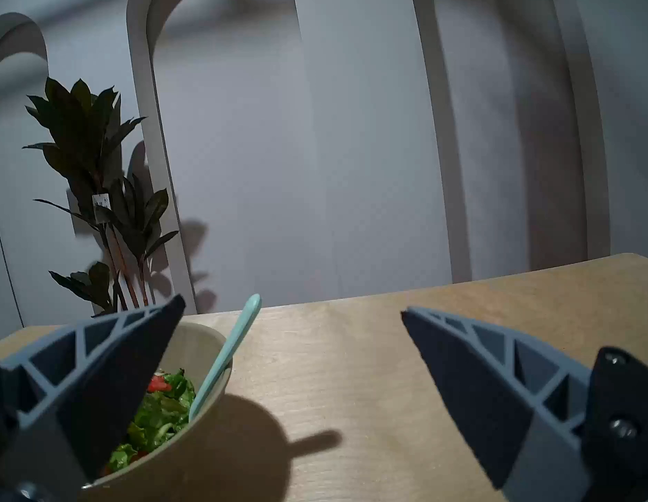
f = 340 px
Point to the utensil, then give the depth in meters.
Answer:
(227, 356), 0.23 metres
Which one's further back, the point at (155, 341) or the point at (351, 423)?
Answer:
the point at (351, 423)
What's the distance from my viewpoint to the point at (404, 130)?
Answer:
approx. 1.40 metres
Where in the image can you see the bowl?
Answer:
(161, 475)
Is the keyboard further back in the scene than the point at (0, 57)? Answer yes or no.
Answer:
keyboard not found
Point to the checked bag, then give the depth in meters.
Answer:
not in the image
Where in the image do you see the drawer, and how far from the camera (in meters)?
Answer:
drawer not found
